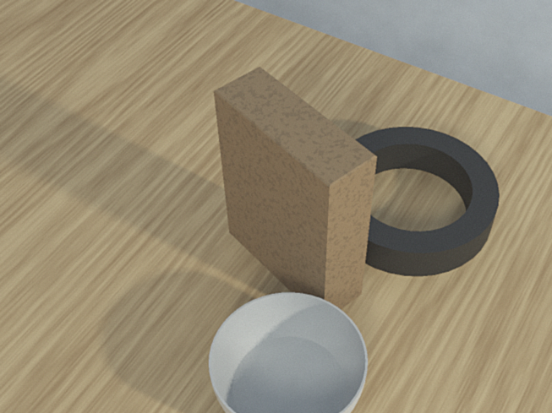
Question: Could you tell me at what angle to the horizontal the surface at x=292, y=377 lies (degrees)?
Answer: 0

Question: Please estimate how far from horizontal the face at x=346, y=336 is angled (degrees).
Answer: 77

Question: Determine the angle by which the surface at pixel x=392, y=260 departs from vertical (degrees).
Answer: 0

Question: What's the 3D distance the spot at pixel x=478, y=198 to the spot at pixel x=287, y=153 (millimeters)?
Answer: 162

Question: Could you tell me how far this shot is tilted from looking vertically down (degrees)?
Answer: 41

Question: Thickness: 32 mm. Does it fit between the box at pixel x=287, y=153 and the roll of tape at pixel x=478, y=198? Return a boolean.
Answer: false

